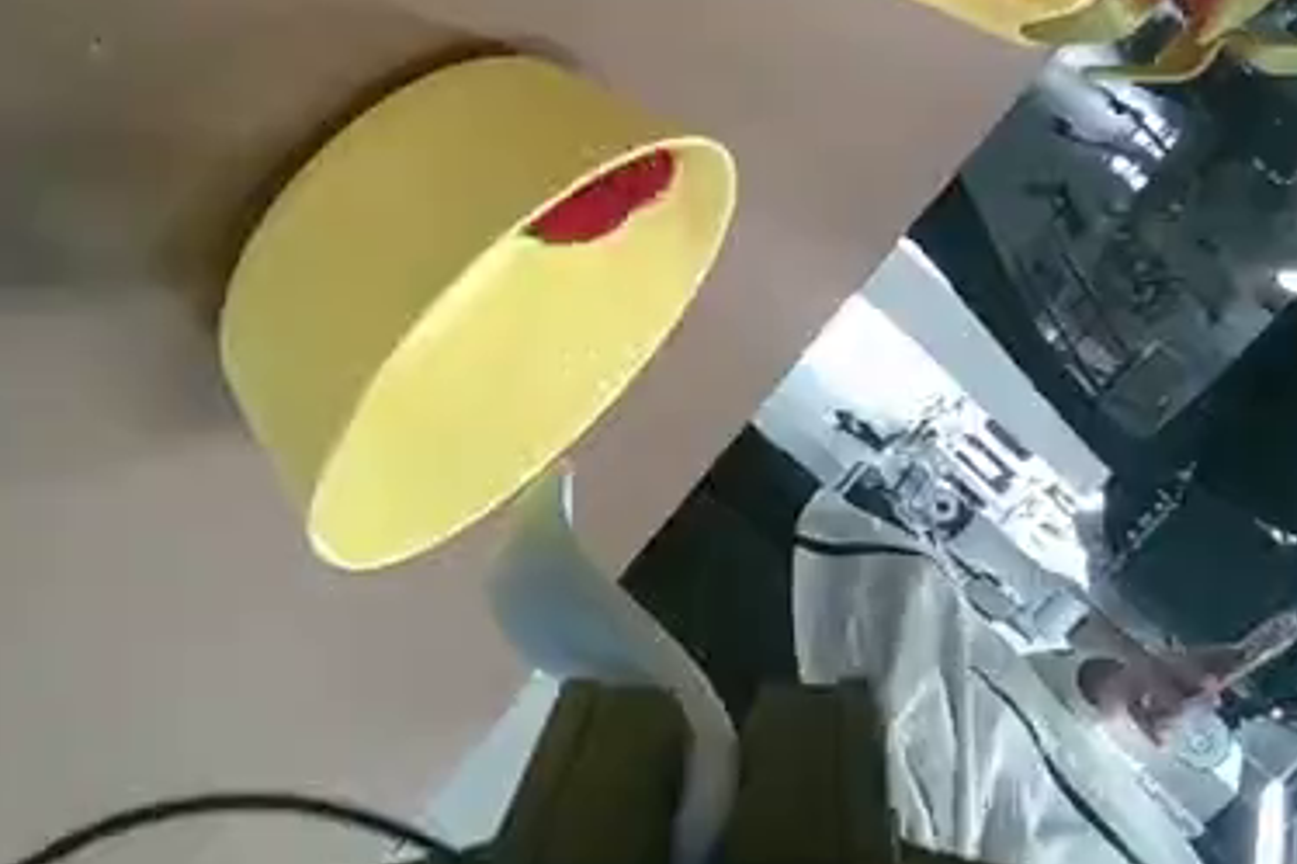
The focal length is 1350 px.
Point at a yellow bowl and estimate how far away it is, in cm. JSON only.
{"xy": [421, 310], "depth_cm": 22.9}
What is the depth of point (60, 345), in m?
0.24
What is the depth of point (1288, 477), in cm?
116.8
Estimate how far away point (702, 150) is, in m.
0.28
